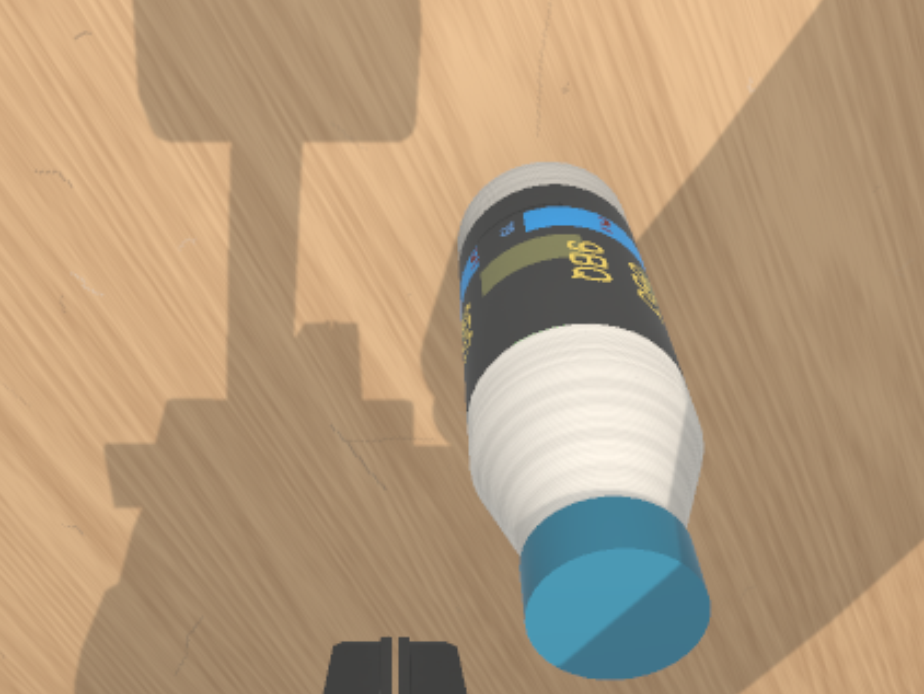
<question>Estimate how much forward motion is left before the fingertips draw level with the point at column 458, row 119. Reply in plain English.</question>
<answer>For the fingertips to be even with the point at column 458, row 119, the arm must advance 0.189 m.</answer>
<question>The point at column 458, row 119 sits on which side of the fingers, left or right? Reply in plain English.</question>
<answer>Aligning the TCP with the point at column 458, row 119 requires a shift to the right.</answer>
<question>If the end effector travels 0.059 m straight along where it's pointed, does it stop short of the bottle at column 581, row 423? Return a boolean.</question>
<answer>true</answer>
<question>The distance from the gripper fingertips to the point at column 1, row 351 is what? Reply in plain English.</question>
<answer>The point at column 1, row 351 lies roughly 0.238 m from the fingertips.</answer>
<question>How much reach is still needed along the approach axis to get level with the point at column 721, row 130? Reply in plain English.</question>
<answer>Measured along the approach axis, the fingertips are short of the point at column 721, row 130 by 0.188 m.</answer>
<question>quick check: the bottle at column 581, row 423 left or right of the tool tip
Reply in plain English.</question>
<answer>The bottle at column 581, row 423 is positioned to the gripper's right.</answer>
